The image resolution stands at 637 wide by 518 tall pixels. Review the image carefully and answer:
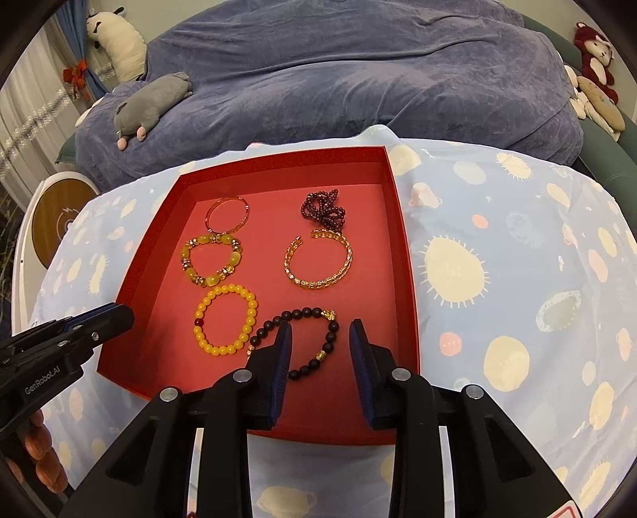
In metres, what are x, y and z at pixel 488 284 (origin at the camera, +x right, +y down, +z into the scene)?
(0.146, 0.014, 0.177)

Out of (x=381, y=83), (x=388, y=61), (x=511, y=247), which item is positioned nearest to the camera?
(x=511, y=247)

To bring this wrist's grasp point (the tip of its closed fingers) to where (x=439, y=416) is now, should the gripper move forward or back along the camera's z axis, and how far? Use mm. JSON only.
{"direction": "back", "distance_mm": 65}

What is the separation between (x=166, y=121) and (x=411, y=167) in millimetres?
959

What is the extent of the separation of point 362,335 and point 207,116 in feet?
2.89

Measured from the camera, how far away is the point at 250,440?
0.14 m

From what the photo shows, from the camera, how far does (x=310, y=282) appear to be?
196 millimetres

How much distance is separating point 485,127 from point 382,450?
33.73 inches

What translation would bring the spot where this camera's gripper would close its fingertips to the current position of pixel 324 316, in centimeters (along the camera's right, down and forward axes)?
(0.3, -0.1, 5.3)

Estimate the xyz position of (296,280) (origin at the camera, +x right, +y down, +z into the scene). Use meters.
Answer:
(-0.018, 0.010, 0.198)

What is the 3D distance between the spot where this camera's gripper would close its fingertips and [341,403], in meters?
0.06

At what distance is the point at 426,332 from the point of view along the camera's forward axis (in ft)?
0.55

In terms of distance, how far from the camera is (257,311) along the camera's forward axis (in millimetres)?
197

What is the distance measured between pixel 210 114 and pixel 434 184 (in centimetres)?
78.8

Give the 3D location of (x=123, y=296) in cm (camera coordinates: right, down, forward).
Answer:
(-18.1, 2.6, 17.4)

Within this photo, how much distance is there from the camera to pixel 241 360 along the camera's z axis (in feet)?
0.58

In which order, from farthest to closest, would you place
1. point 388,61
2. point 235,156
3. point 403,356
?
point 388,61 > point 235,156 > point 403,356

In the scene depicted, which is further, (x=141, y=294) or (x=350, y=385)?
(x=141, y=294)

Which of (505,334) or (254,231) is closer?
(505,334)

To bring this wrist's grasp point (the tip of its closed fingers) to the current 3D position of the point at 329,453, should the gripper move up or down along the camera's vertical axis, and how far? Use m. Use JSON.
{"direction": "down", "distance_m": 0.088}

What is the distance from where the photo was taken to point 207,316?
201mm

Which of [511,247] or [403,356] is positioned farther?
[511,247]

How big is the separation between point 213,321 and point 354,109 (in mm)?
678

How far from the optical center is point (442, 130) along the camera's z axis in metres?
0.61

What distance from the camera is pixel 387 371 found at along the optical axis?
0.08m

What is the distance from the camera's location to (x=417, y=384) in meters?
0.07

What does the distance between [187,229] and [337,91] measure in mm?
611
